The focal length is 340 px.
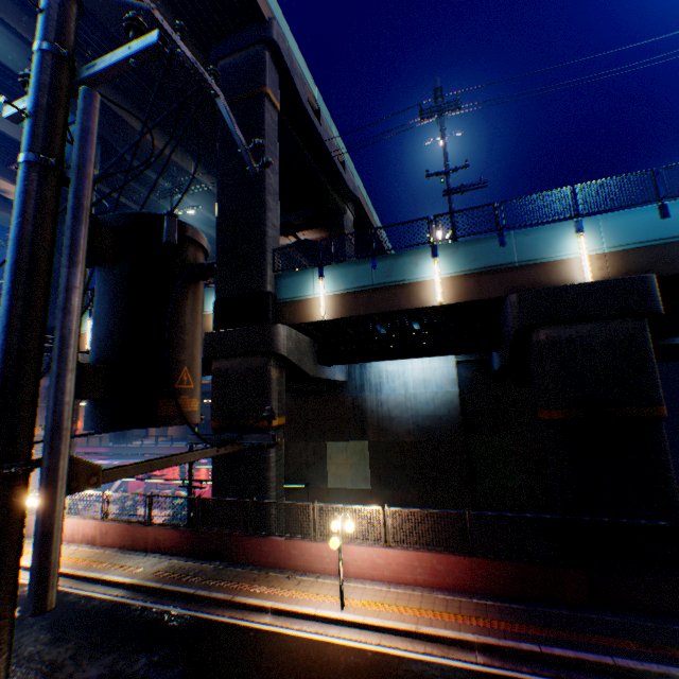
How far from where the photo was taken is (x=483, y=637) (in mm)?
8102

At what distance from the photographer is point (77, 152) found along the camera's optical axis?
2.21 metres

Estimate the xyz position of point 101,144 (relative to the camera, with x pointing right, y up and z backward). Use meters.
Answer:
(-16.63, 13.59, -23.70)

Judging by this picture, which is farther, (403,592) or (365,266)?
(365,266)

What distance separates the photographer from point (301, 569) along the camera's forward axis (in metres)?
11.6

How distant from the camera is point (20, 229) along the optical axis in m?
1.98

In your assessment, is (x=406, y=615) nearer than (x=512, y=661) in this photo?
No

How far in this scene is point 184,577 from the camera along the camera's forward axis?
11617 mm

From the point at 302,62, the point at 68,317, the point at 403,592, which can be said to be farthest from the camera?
the point at 302,62

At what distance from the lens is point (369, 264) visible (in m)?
15.0

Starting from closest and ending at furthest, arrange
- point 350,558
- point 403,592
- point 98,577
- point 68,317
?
point 68,317
point 403,592
point 350,558
point 98,577

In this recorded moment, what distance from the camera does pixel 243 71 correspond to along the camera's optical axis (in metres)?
18.3

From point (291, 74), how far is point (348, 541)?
930 inches

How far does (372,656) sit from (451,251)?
42.8 ft

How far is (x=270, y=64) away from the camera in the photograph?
59.8 feet

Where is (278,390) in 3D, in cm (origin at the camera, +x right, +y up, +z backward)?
(-279, -235, -1552)

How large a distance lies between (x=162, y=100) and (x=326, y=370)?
68.9ft

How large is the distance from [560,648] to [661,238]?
1263 centimetres

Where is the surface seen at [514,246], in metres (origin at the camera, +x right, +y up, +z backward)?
(6.73, 3.58, -13.09)

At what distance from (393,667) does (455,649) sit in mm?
1601

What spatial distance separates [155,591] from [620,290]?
59.4 feet

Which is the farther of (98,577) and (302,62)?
(302,62)

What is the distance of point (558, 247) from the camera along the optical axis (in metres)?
12.6
